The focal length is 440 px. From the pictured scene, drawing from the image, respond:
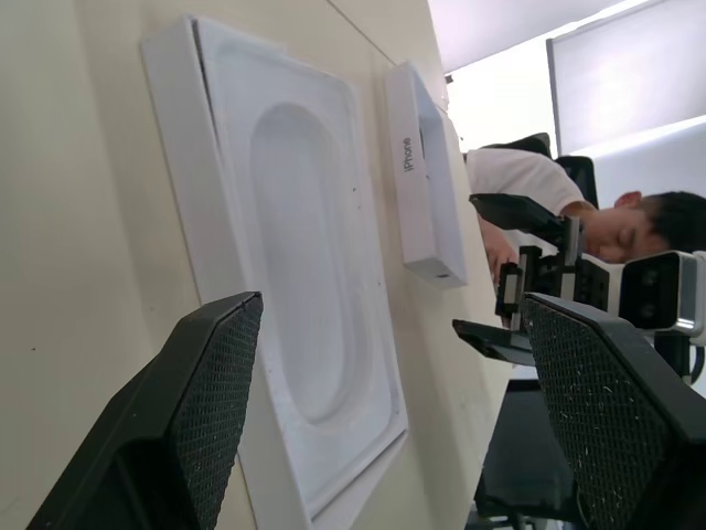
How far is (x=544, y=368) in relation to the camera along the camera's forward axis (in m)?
0.093

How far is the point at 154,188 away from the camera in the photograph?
5.80 inches

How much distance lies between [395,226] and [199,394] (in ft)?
1.019

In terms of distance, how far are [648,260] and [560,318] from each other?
0.197 metres

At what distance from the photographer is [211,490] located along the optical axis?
0.229 ft

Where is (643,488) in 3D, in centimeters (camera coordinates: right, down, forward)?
(4.1, 3.1, 6.1)

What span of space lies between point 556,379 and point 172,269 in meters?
0.121

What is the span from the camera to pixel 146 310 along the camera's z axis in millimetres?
137

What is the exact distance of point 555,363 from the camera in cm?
8.7

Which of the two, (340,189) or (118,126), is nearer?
(118,126)

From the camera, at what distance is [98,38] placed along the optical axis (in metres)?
0.138

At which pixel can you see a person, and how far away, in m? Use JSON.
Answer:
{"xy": [520, 183], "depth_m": 0.983}

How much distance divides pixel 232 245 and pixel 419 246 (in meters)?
0.243

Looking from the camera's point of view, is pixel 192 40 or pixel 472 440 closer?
pixel 192 40

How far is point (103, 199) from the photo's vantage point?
131mm

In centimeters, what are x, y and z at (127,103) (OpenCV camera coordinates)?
(-7.6, -5.6, 14.4)

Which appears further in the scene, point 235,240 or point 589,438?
point 235,240

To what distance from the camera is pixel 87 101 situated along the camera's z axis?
0.133 metres
